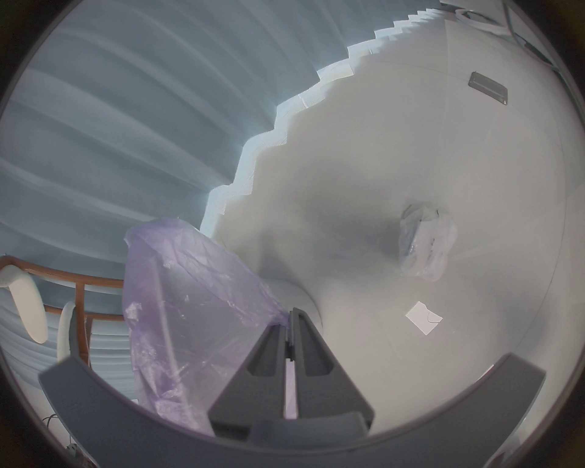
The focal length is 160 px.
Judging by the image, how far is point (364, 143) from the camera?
0.903ft

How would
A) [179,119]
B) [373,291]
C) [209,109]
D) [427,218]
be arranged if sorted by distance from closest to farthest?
[427,218] → [373,291] → [179,119] → [209,109]

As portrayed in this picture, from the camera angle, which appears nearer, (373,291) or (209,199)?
(373,291)

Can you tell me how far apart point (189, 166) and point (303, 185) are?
0.321m

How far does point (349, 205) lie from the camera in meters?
0.271

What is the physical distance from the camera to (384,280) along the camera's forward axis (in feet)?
0.703

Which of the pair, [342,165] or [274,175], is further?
[274,175]

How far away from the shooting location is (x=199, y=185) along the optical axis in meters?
0.456

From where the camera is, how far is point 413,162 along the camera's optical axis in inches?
8.53

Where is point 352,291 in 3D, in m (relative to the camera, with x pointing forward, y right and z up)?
(0.237, 0.098, -0.092)

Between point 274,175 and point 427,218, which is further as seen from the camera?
point 274,175

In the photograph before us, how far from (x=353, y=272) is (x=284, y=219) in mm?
180

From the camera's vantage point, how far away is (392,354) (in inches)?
6.83

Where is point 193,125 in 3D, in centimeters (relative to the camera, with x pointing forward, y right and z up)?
(30.7, -24.9, 27.4)

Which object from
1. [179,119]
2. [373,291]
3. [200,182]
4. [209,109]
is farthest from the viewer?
[200,182]

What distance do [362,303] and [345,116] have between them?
1.312 feet

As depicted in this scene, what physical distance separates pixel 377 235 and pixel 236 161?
0.439 meters

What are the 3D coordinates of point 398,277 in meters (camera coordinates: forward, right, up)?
(0.203, 0.160, -0.064)

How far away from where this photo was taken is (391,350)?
17.6 centimetres

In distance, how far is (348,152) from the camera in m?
0.292

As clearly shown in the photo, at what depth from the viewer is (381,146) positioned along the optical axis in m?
0.254

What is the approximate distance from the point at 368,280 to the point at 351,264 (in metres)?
0.038

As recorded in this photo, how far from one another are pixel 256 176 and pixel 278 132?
15.6 centimetres
